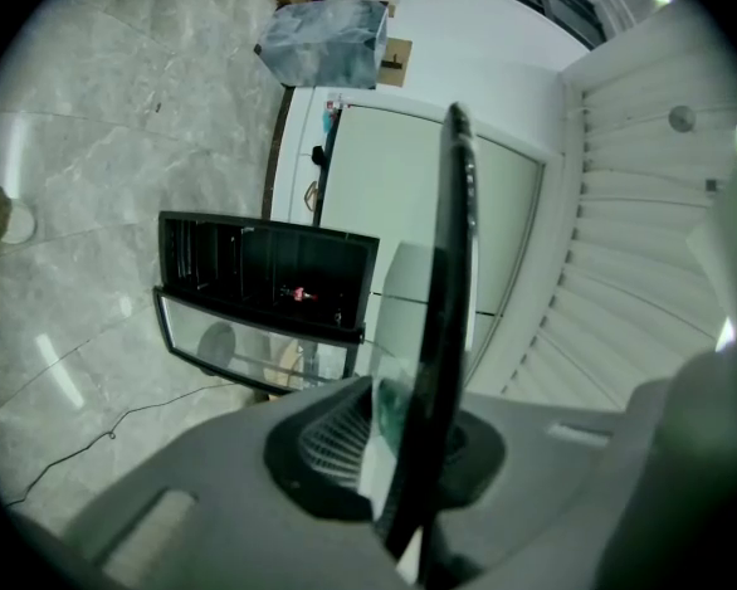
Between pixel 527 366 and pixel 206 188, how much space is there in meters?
3.572

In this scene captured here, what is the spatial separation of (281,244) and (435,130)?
6.119 feet

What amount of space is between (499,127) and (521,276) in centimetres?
164.0

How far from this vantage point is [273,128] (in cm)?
129.8

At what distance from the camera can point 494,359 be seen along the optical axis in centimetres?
212.2

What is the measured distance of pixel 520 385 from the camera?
191.9 centimetres

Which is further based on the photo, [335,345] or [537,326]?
[537,326]

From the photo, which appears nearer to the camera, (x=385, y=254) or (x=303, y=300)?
(x=303, y=300)

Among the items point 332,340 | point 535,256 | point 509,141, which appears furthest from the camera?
point 535,256

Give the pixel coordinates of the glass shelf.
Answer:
(453, 279)

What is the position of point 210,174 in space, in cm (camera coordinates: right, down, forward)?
(-104.4, -78.1, 89.6)

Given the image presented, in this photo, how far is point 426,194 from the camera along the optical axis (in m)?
1.695

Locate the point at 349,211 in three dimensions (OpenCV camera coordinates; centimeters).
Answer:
(-19.5, -82.8, 178.3)

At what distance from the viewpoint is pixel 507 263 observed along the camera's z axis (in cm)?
190.2

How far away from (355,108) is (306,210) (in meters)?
1.171

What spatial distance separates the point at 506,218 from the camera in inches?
67.96

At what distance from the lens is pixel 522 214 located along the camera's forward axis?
1.696 m

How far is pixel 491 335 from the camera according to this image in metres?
2.226
